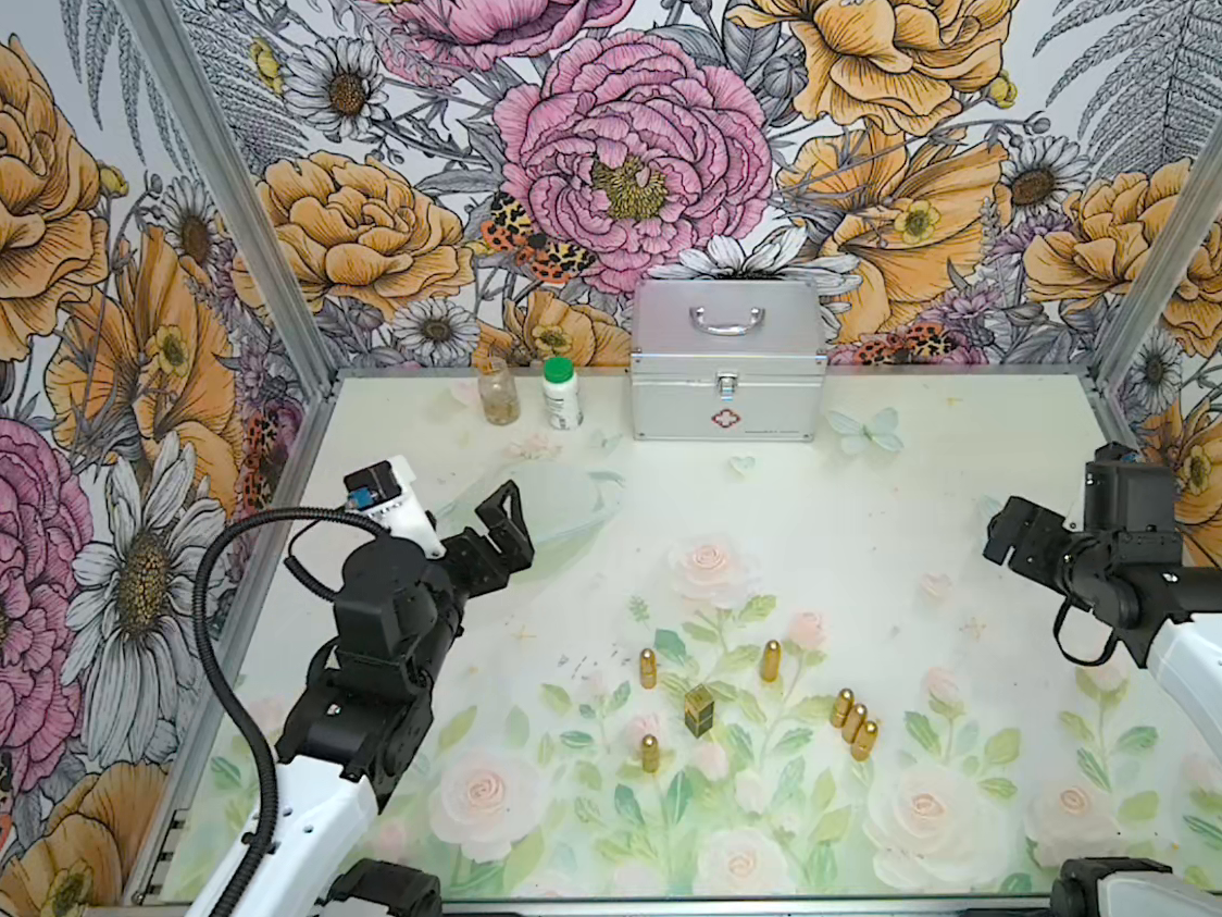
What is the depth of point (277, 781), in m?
0.521
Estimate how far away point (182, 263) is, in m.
0.940
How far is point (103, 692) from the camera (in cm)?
80.6
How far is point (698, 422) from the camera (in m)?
1.125
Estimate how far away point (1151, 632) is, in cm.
57.3
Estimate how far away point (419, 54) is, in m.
0.917
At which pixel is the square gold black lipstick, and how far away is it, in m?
(697, 705), 0.840 m
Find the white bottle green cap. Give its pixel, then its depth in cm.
(560, 386), 111.8 cm
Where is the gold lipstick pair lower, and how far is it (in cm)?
(860, 735), 84.7 cm
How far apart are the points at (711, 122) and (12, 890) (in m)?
1.003
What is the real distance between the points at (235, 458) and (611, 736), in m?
0.598
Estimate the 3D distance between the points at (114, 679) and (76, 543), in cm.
15.1
